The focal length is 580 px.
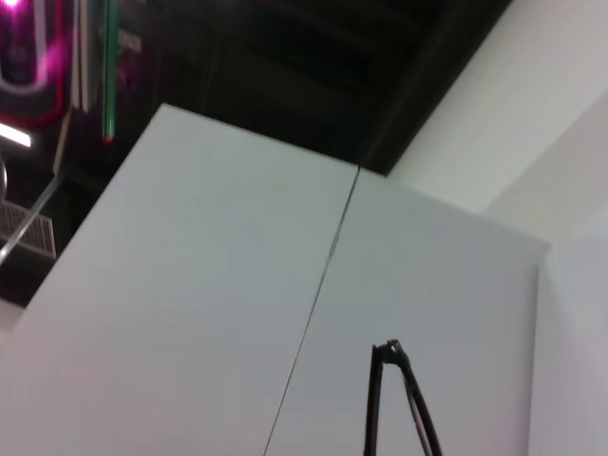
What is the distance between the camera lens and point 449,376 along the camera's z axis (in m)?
0.880

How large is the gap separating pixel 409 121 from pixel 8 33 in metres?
2.156

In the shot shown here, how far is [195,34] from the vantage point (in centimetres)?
298.8

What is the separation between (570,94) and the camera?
111.9 cm

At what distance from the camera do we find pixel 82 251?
892 mm

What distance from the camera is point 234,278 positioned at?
90.7cm

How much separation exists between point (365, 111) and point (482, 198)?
1.684m

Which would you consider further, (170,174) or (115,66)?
(115,66)

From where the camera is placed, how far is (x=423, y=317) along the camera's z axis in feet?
3.027

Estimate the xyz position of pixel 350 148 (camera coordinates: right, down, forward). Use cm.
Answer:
(24.6, -41.9, 306.9)

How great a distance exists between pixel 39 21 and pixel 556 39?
2605 mm

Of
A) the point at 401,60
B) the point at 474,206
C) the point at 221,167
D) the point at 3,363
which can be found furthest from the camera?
the point at 401,60

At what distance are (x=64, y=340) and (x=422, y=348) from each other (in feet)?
1.707

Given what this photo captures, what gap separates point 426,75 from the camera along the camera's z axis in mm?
2043

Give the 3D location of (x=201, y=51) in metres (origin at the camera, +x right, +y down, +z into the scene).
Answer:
(-0.530, -0.914, 3.041)

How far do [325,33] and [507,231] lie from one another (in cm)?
195.5

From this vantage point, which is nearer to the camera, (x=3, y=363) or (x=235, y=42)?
(x=3, y=363)

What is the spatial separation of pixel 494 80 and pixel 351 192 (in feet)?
2.607

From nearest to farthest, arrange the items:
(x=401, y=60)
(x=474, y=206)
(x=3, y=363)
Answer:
(x=3, y=363) < (x=474, y=206) < (x=401, y=60)

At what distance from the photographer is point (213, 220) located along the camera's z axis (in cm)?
95.5

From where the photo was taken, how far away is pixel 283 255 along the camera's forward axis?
0.941 metres

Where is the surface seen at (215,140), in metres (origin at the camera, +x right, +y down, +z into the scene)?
(-0.159, -0.155, 1.042)

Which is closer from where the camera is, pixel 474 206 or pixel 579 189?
pixel 579 189
